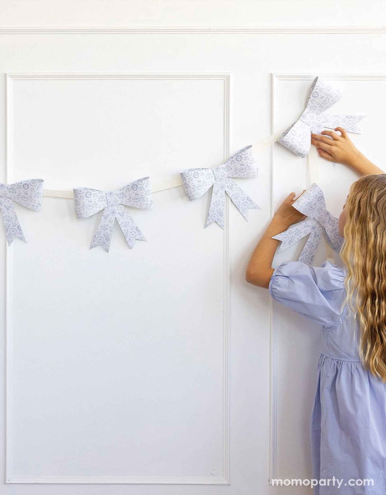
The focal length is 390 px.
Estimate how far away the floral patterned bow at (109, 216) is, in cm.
122.2
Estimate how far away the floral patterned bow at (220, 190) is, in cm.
122.1
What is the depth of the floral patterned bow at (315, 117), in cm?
121.2
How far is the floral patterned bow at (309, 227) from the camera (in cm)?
122.1
